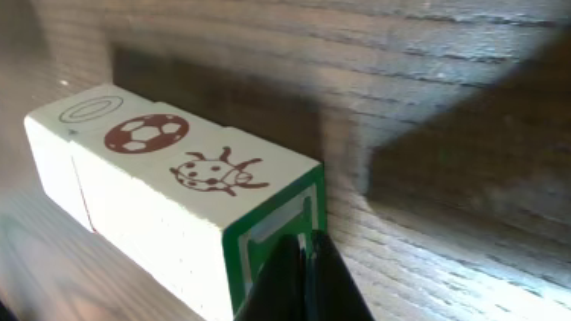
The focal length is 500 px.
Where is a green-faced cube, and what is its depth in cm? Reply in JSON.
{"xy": [194, 192], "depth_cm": 10.2}
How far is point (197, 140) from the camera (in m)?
0.121
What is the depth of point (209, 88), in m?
0.128
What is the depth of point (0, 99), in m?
0.266
